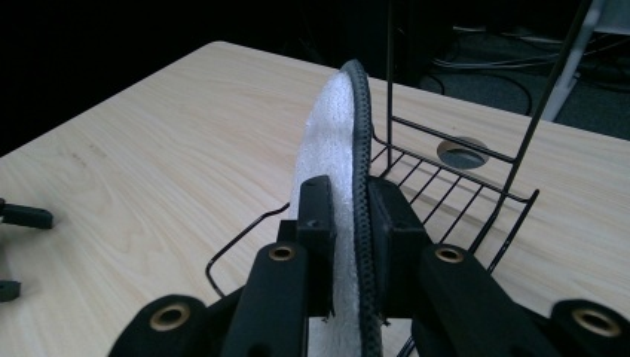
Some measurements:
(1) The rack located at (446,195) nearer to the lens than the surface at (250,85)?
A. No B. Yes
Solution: B
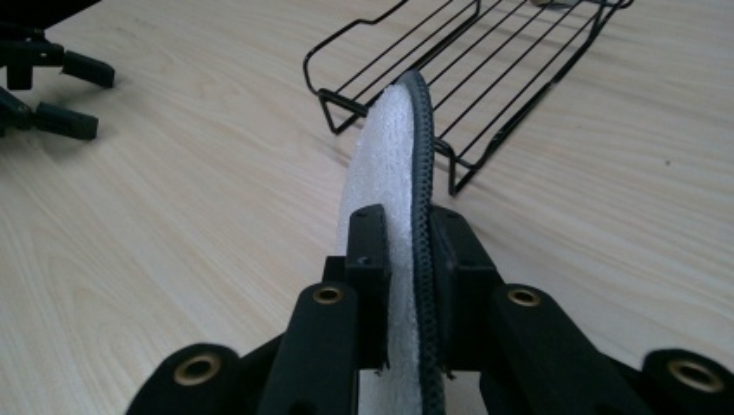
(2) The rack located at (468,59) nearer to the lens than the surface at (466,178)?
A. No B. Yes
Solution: A
